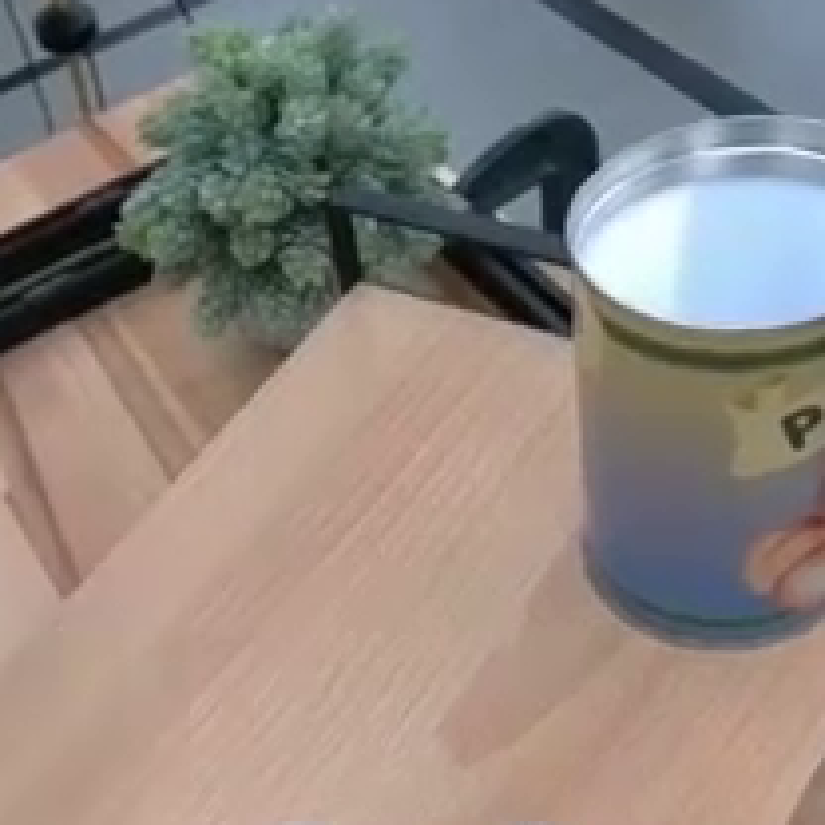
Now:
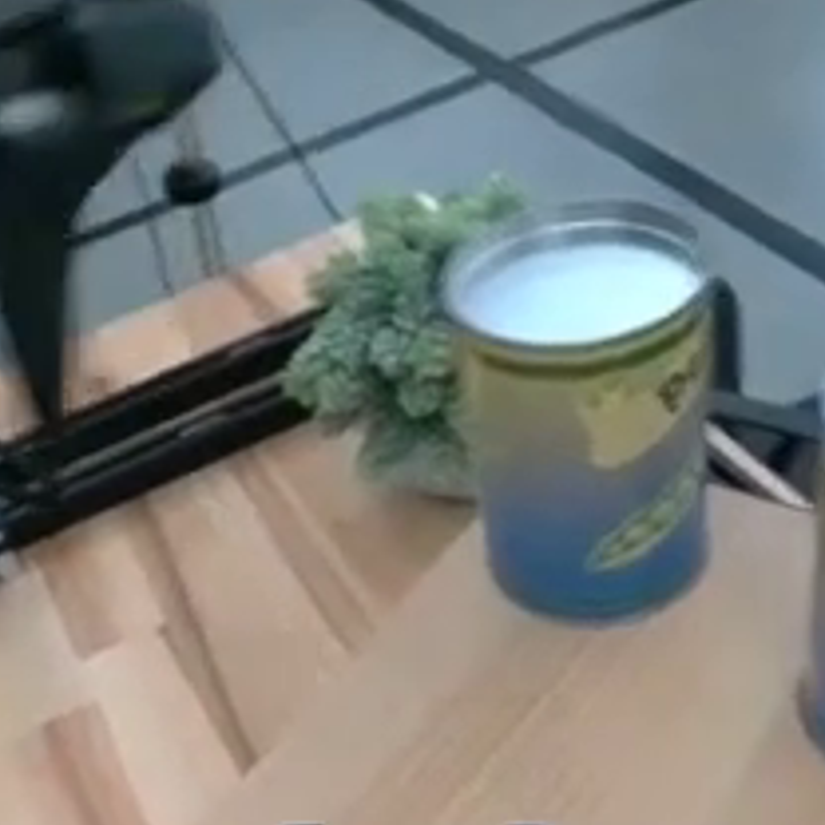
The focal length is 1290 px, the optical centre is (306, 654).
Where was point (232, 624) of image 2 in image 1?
[78, 489]
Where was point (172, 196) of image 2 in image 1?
[48, 46]
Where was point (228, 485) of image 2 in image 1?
[78, 348]
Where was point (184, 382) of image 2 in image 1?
[28, 241]
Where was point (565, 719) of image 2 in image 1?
[353, 570]
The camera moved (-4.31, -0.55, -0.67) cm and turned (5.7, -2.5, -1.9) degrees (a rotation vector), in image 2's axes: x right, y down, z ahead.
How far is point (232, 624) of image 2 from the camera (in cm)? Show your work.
Same point in image 1: (78, 489)
Lens distortion: small
Corrected for the turn = (78, 489) rotated by (-5.7, 2.5, 1.9) degrees = (141, 612)
Parallax in x = 141 − 232 = -91 px
Pixels from centre = 141 − 306 = -165 px
Depth = (focal length × move right − pixels from centre × move ahead) / parallax = (1290 × (-4.31) − (-165) × (-0.67)) / (-91) = (-5559.9 − 110.55) / (-91) = -5670.45 / (-91) = 62.3 cm
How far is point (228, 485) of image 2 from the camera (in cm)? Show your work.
Same point in image 1: (78, 348)
Lens distortion: small
Corrected for the turn = (78, 348) rotated by (-5.7, 2.5, 1.9) degrees = (147, 476)
Parallax in x = 147 − 228 = -81 px
Pixels from centre = 147 − 306 = -159 px
Depth = (focal length × move right − pixels from centre × move ahead) / parallax = (1290 × (-4.31) − (-159) × (-0.67)) / (-81) = (-5559.9 − 106.53) / (-81) = -5666.43 / (-81) = 70.0 cm
